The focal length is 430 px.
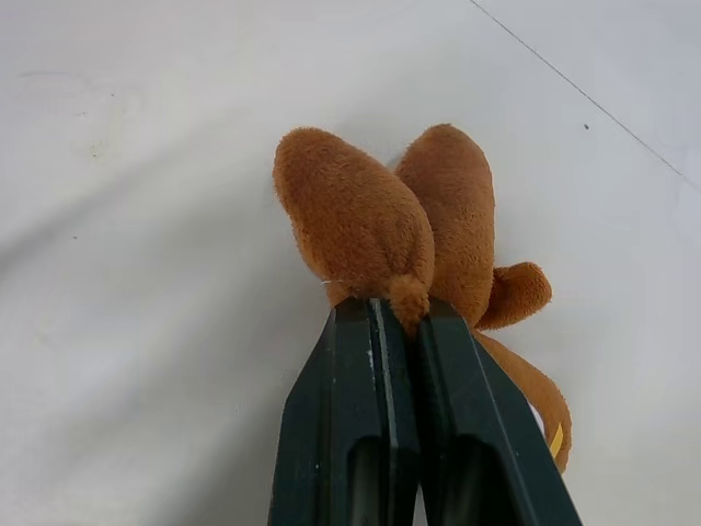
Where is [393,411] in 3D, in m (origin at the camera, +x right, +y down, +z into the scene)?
(0.007, 0.021, 0.061)

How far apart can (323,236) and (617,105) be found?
0.685 ft

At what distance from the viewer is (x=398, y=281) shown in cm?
8.7

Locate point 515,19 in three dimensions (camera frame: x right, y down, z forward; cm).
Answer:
(8.8, -12.5, 22.0)

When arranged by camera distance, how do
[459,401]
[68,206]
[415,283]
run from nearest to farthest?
[459,401] → [415,283] → [68,206]

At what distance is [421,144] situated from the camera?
13.5 cm

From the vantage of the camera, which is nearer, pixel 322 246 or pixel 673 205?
pixel 322 246

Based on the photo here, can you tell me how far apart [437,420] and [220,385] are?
75mm

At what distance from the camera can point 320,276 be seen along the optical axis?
9.9cm

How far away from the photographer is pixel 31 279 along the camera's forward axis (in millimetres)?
115

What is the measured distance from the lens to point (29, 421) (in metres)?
0.104

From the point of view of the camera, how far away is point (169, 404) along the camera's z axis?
113mm

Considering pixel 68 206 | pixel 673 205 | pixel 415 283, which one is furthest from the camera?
pixel 673 205

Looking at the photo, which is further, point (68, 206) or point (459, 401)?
point (68, 206)

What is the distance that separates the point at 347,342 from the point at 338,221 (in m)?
0.035

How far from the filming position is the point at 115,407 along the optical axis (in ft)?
0.361

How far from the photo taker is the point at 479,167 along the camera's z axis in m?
0.129

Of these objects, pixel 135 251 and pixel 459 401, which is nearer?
pixel 459 401

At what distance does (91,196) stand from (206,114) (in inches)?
1.82

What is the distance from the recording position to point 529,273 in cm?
12.3

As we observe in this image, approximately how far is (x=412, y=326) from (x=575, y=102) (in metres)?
0.194

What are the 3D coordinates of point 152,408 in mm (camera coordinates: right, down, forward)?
(-51, 39, 112)

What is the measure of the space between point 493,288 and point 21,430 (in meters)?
0.128
